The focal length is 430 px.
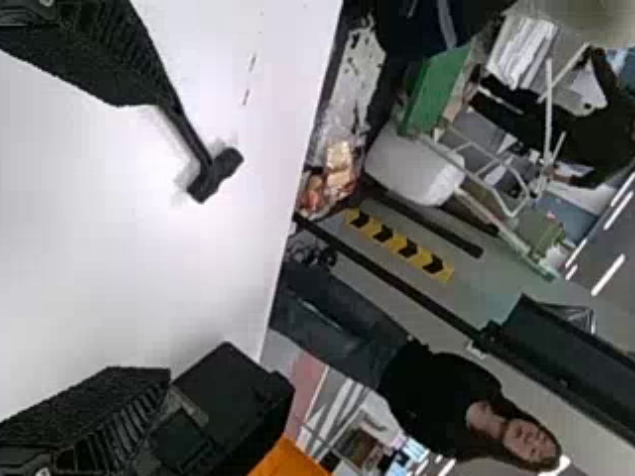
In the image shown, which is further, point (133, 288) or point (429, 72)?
point (429, 72)

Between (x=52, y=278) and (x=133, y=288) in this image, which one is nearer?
(x=52, y=278)

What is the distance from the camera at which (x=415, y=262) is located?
8.756ft

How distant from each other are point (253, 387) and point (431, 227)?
203.0 cm

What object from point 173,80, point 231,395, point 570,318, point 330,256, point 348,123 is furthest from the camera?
point 330,256

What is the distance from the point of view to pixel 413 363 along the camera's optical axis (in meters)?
1.764

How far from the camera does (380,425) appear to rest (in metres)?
8.686

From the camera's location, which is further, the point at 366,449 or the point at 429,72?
the point at 366,449

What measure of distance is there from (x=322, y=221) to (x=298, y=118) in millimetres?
2132

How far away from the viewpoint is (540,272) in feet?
9.060

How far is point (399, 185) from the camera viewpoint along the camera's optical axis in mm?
2515

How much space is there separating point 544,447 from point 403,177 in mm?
1497

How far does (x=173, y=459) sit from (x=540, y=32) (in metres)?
3.724

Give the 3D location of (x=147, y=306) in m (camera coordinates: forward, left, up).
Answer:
(0.529, 0.204, -0.083)

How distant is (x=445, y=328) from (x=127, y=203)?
2554 millimetres

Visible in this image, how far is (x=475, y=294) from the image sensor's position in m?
2.578

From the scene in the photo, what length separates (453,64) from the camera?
2.457 metres

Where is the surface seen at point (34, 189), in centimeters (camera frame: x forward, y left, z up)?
(34.0, 21.9, 3.8)

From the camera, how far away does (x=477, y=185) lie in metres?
3.042

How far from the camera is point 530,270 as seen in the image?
2.764 meters

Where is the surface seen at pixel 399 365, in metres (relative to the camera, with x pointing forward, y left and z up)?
(1.768, -0.342, -0.530)

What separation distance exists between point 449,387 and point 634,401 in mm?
680

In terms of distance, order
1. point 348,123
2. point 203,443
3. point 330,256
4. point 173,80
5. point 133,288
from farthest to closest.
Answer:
point 330,256 > point 348,123 > point 203,443 > point 133,288 > point 173,80
